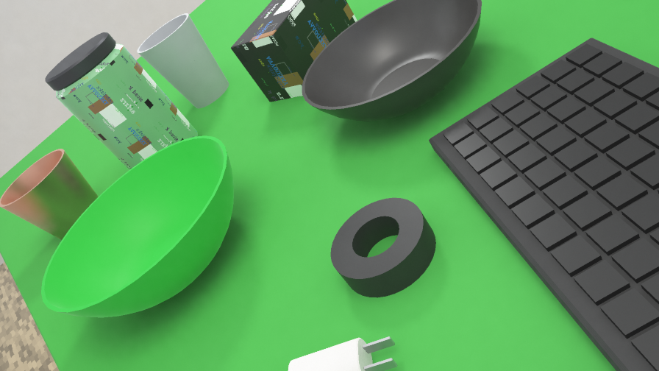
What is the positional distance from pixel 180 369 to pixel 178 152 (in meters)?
0.210

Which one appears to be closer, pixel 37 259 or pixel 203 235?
pixel 203 235

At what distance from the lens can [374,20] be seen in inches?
20.16

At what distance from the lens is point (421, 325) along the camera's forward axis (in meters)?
0.288

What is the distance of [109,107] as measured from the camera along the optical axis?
1.814 ft

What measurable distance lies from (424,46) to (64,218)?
43.5cm

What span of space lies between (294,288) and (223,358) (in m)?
0.064

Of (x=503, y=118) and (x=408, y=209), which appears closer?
(x=408, y=209)

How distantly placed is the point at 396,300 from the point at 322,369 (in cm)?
6.0

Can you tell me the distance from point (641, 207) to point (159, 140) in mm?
476

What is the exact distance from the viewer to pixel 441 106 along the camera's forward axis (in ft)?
1.395

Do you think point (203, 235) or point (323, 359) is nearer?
point (323, 359)

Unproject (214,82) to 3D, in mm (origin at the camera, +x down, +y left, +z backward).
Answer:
(-134, 149, -695)

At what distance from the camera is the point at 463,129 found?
0.361 m

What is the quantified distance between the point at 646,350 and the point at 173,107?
522mm

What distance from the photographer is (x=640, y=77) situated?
0.310 metres

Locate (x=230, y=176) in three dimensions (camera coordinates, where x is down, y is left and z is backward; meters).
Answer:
(-0.007, 0.077, -0.419)

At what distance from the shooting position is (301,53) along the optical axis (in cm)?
55.4

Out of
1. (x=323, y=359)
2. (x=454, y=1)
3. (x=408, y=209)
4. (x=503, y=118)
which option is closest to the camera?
(x=323, y=359)

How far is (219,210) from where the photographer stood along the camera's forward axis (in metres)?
0.395

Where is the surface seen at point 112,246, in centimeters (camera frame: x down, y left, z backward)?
(5.6, 19.9, -49.3)

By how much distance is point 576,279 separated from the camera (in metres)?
0.242

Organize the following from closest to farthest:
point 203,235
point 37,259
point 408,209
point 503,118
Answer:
point 408,209 < point 503,118 < point 203,235 < point 37,259
